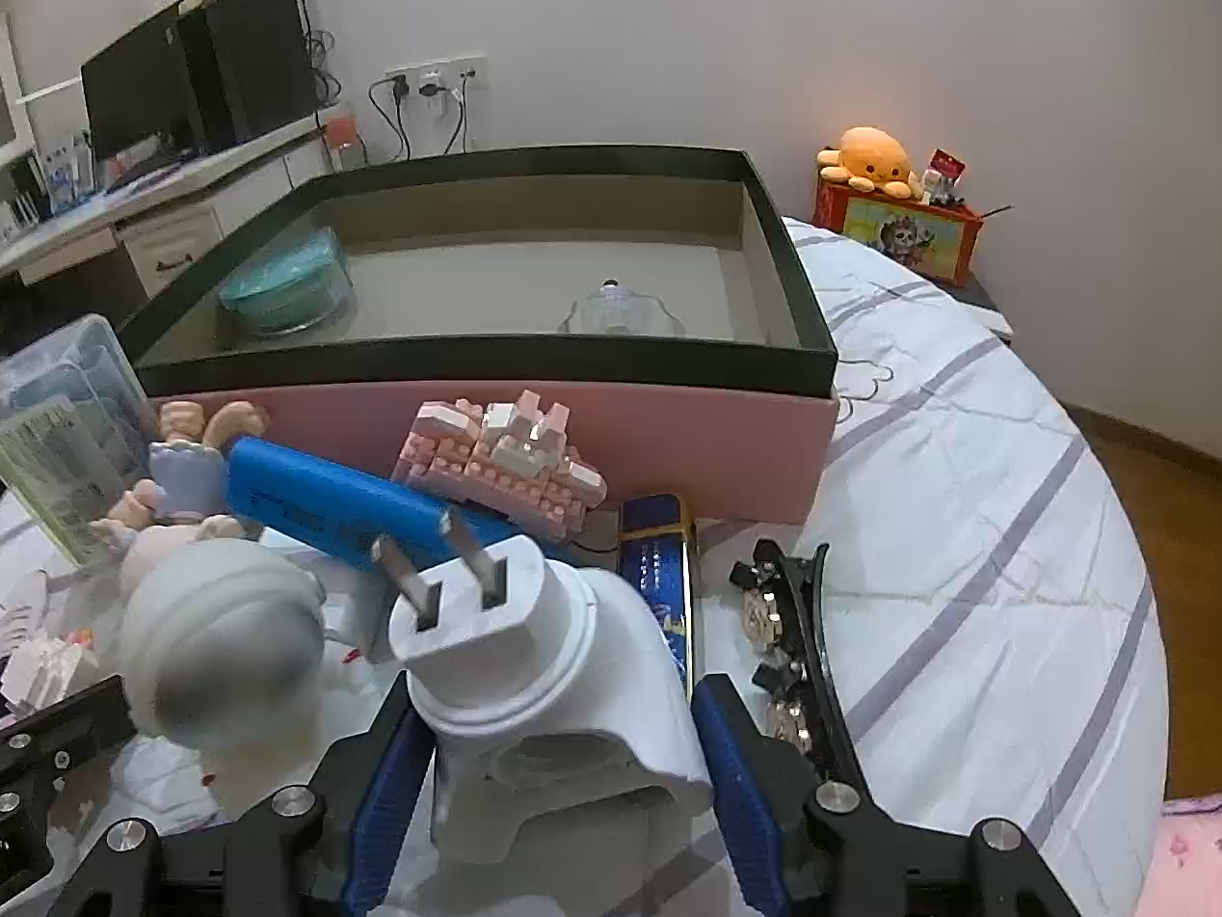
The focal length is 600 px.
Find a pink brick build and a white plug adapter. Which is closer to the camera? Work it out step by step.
Pink brick build: at (515, 457), depth ≈ 13.8 cm
White plug adapter: at (553, 679), depth ≈ 9.5 cm
Depths: 9.5 < 13.8
Closer: white plug adapter
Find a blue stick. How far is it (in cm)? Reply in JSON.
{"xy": [351, 505], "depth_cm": 13.9}
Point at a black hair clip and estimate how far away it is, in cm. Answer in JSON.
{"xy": [804, 650], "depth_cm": 13.3}
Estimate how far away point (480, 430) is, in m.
0.14
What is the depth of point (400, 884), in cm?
11.4
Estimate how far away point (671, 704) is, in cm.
10.3
